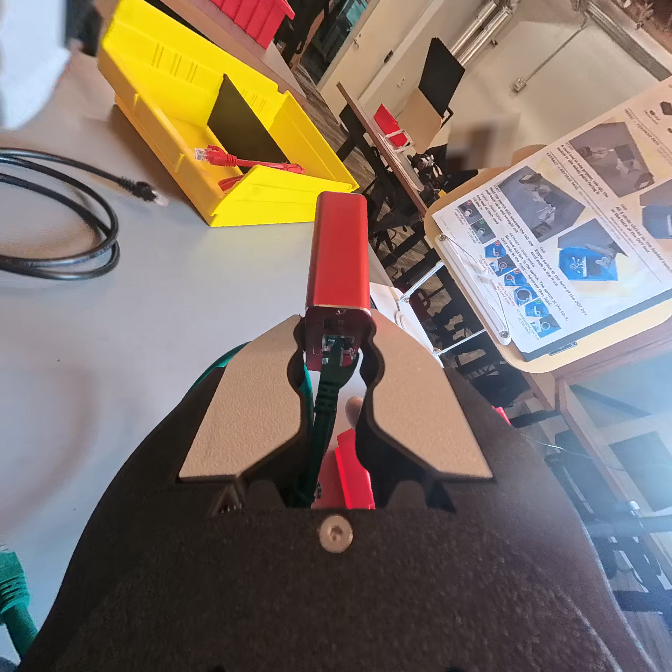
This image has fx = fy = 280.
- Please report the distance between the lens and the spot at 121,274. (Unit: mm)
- 239 millimetres
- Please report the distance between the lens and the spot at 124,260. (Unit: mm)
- 246 millimetres
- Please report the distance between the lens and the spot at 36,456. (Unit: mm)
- 156 millimetres
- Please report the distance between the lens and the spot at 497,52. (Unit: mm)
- 3866 millimetres
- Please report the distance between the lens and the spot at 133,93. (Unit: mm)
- 295 millimetres
